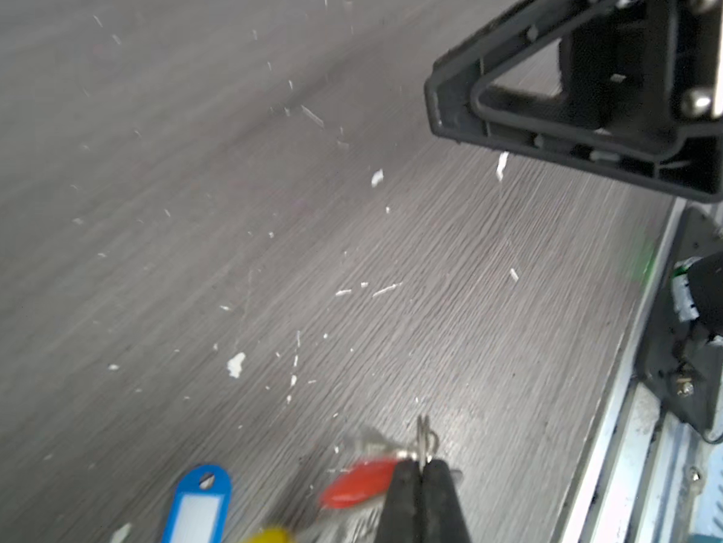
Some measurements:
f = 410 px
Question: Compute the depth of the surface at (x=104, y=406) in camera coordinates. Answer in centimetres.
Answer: ~19.2 centimetres

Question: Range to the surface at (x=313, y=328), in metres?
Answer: ~0.225 metres

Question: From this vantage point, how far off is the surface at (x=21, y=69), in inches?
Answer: ~9.0 inches

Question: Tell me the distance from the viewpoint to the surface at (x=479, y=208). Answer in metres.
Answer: ~0.285 metres

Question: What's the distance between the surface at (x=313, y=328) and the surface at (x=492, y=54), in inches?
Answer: ~6.2 inches

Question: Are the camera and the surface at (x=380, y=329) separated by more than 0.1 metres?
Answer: Yes

